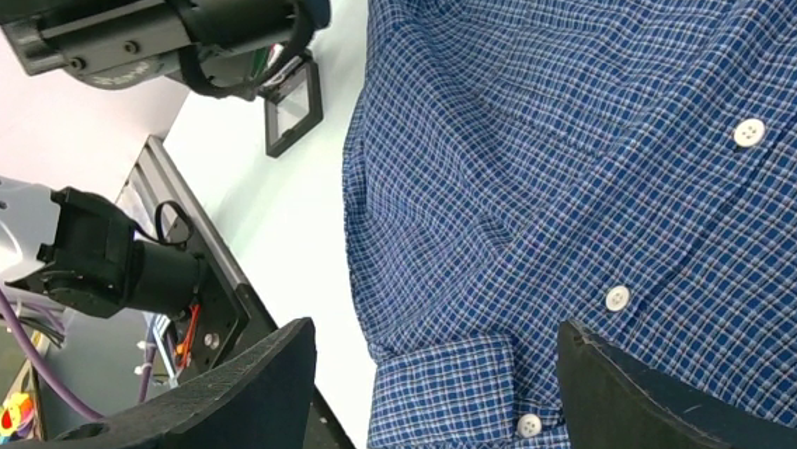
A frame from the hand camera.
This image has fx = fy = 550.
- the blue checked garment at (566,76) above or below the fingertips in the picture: Above.
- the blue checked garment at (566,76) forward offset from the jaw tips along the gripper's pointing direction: 19.7 centimetres.
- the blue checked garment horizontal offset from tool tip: 7.2 centimetres right.
